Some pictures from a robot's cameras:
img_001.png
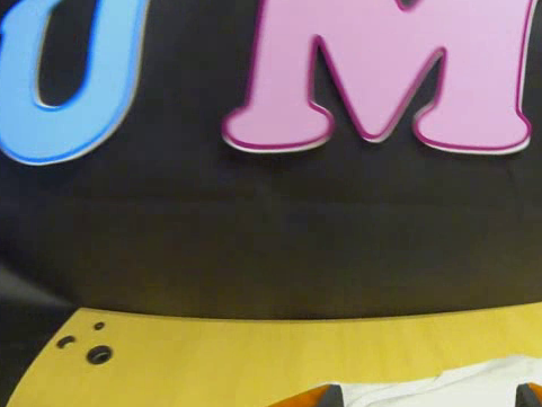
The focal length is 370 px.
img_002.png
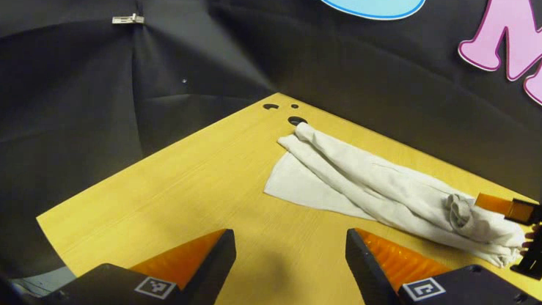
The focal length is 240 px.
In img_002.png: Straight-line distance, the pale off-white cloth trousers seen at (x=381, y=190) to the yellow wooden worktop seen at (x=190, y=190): 34.5 cm.
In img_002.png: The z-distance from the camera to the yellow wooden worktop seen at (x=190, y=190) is 35.0 cm.
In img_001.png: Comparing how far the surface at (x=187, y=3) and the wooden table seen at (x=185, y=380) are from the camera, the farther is the wooden table seen at (x=185, y=380).
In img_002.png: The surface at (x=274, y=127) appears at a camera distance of 57.2 cm.
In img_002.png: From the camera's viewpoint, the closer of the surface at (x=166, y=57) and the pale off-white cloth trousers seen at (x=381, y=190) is the pale off-white cloth trousers seen at (x=381, y=190).
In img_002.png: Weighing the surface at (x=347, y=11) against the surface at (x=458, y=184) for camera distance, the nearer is the surface at (x=347, y=11).
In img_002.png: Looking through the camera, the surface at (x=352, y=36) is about 47.6 cm away.
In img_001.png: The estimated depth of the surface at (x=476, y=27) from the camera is 30.5 cm.
